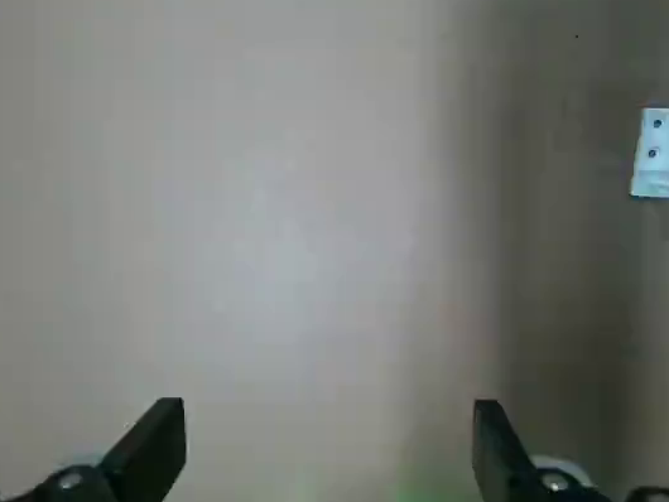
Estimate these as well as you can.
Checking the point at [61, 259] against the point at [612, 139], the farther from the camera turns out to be the point at [61, 259].
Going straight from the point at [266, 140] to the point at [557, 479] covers 53 cm.
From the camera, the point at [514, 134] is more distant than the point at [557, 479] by 46 cm.
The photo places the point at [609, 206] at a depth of 57 cm.
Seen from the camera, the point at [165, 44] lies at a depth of 56 cm.
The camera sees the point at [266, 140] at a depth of 58 cm.
